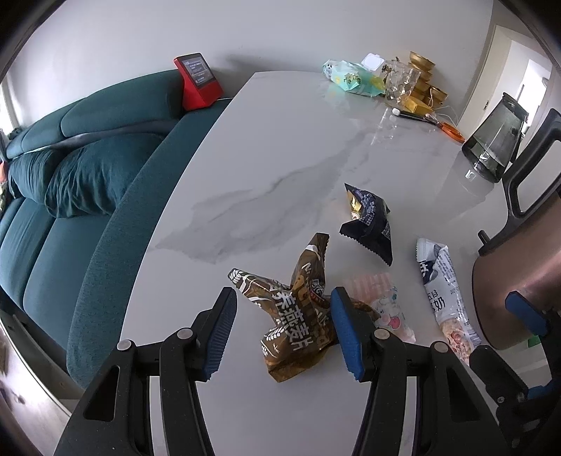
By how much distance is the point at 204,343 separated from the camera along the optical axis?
0.233ft

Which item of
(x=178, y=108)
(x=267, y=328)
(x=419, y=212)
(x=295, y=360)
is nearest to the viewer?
(x=295, y=360)

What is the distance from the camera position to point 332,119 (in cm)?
34.6

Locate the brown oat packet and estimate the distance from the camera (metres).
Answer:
(298, 316), 0.111 metres

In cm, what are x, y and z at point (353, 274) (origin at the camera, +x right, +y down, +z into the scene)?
(6.3, 3.3, 18.2)

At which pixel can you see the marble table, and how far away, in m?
[288,140], 0.286 m

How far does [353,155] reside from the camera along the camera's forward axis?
11.18 inches

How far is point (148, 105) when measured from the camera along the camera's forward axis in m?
0.501

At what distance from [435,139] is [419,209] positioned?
32.8 cm

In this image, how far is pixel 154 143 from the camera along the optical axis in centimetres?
55.4

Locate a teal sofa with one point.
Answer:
(88, 168)

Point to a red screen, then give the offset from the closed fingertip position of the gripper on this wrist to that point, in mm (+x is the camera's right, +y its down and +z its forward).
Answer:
(196, 81), offset (-263, -516, 369)

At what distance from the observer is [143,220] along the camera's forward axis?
1.087ft

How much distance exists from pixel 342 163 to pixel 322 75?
1.649 feet

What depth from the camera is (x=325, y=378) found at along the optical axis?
0.434 ft

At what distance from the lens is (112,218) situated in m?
0.328

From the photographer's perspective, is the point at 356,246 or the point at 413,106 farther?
the point at 413,106

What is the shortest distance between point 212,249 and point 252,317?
6.9cm

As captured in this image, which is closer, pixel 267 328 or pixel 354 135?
pixel 267 328

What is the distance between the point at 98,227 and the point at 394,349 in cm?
87.4

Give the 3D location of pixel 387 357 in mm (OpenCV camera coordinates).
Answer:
(37, 42, 60)
